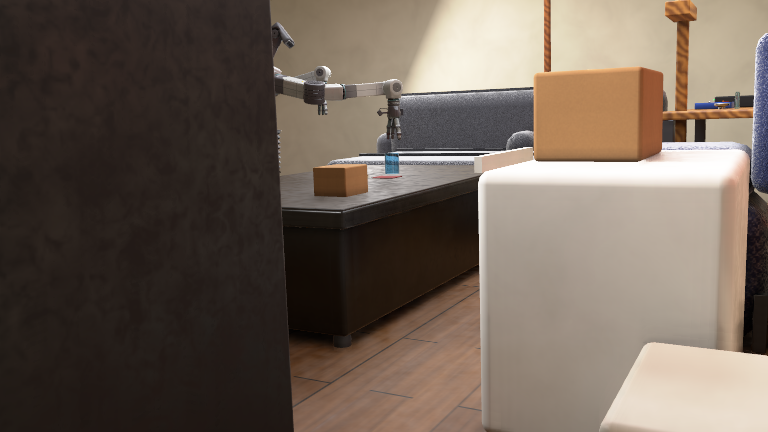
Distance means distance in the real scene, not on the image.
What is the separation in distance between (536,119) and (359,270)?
0.858m

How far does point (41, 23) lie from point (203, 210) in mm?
377

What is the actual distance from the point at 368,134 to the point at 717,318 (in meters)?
5.653

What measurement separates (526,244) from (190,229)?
734 millimetres

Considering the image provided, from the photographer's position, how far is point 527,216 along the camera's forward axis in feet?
4.959

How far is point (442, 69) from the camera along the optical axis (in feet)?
20.995

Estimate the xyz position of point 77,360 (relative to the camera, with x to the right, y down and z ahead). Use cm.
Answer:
(-41.3, 19.4, 94.9)

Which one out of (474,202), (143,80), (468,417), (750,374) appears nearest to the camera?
(143,80)

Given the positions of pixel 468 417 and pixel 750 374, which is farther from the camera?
pixel 468 417

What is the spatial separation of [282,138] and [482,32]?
2403 mm

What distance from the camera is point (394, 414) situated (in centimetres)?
178.2

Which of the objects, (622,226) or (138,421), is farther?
(622,226)

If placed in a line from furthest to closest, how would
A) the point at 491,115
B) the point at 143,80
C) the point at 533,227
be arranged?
the point at 491,115
the point at 533,227
the point at 143,80

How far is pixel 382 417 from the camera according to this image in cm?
176.7

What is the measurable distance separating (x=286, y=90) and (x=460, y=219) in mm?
1040

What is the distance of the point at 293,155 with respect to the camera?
7.335 meters

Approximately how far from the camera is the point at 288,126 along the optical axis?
731.4 centimetres

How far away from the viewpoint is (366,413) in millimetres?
1794

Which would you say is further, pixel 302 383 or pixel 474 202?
pixel 474 202

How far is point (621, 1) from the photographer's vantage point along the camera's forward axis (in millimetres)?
5586

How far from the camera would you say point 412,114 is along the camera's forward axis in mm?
5701

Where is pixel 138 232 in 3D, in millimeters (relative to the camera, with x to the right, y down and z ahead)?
(-359, 24, 1032)

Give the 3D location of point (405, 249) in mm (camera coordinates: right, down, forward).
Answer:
(80, 125, 2625)
